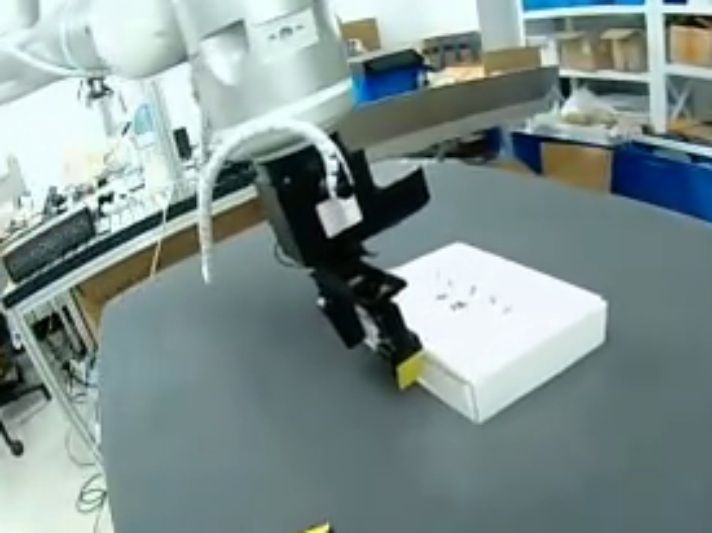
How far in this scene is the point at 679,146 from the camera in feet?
7.818

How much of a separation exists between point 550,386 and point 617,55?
3146 mm

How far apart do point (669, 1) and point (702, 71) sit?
1.672 ft

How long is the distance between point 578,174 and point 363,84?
103.2 centimetres

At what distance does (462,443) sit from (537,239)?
1.121 feet

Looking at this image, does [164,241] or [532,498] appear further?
[164,241]

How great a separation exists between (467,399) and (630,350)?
143mm

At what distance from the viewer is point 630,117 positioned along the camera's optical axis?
2854mm

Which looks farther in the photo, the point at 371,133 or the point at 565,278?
the point at 371,133

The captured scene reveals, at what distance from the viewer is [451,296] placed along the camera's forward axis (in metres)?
0.476

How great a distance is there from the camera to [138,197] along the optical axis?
173.3 cm

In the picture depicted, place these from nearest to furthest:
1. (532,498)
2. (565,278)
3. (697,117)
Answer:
(532,498) < (565,278) < (697,117)

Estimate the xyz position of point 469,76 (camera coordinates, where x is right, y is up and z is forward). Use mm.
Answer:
(482, 907, 2446)

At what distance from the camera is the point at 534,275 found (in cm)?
46.8

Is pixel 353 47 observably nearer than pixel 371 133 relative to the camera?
No

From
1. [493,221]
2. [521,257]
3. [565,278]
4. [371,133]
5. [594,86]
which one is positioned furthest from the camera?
[594,86]

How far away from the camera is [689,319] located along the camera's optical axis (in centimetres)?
40.0

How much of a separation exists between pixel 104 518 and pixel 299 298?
54.37 inches

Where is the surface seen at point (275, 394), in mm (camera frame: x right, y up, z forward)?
(-75, -109, 474)

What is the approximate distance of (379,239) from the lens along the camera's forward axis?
0.746 m

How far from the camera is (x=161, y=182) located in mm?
1710

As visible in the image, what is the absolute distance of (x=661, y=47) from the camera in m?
2.507

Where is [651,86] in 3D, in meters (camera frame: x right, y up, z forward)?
(1.580, 1.094, 2.671)
